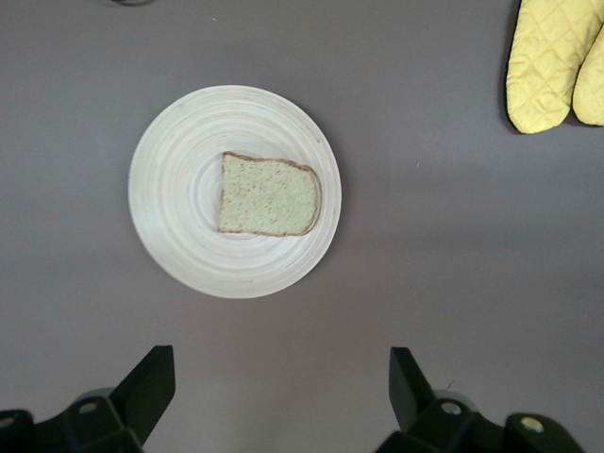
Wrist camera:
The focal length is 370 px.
**Quick check: width of the plate at column 242, row 120? [centimetres] No need to be exact.**
The plate at column 242, row 120: about 30 centimeters.

